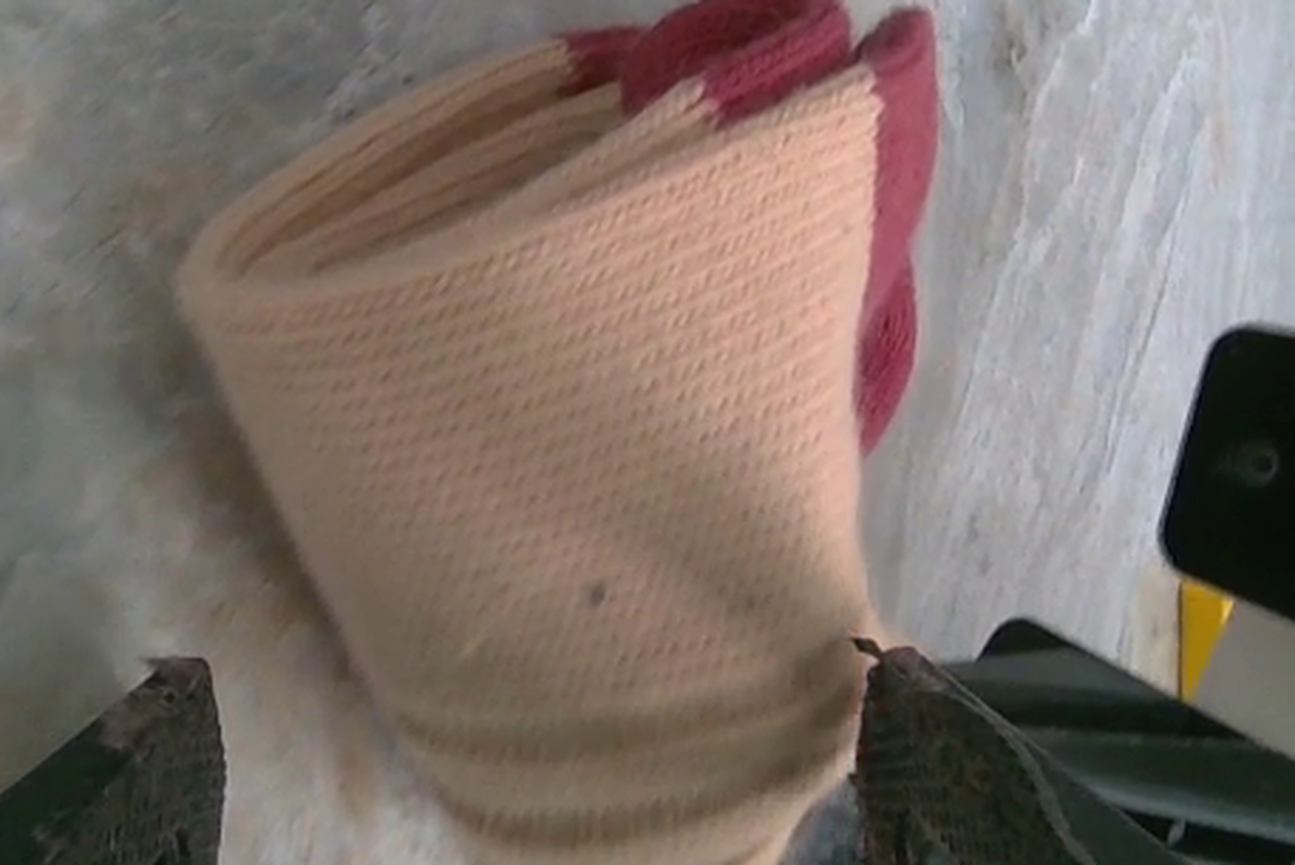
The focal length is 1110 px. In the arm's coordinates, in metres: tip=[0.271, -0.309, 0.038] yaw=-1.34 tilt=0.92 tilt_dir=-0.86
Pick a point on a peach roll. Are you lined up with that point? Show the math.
Peach roll: pixel (587, 415)
Going straight down, the gripper lands at: (540, 716)
Offset right in the image: about -0.003 m
Offset up in the image: about 0.027 m
Image right, in the arm's axes = (cos(yaw), sin(yaw)) = (cos(-1.34), sin(-1.34)) = (0.229, -0.973)
Image up, in the arm's axes = (-sin(yaw), cos(yaw)) = (0.973, 0.229)
Move = offset right * image right + offset up * image up = -0.003 * (0.229, -0.973) + 0.027 * (0.973, 0.229) = (0.026, 0.009) m
Target = tip + move = (0.271, -0.309) + (0.026, 0.009) = (0.297, -0.300) m
Distance to move = sqrt(0.026^2 + 0.009^2) = 0.028 m
Lined up (within 0.02 m)? 0.028 >= 0.02, so no
